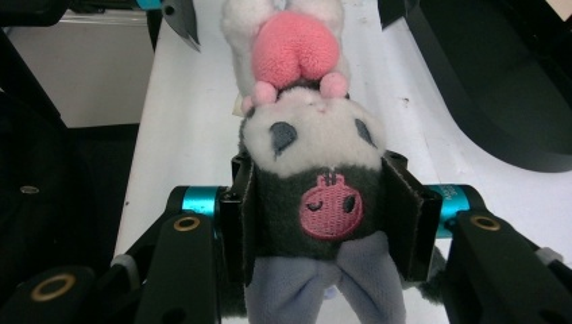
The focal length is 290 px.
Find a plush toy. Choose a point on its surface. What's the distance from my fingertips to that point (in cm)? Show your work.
Where the fingertips would meet: pixel (309, 178), depth ~ 11.2 cm
Plush toy: pixel (312, 142), depth ~ 7.1 cm
Ahead = object depth - fingertip depth = 7.1 - 11.2 = -4.1 cm
Right of the fingertips ~ -0.2 cm
Down from the fingertips ~ -1.1 cm
Straight-line distance = sqrt(ahead**2 + right**2 + down**2) = sqrt((-4.1)**2 + (-0.2)**2 + (-1.1)**2) = 4.2 cm
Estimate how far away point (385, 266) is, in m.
0.069
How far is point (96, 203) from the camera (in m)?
0.383
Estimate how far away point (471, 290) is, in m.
0.061
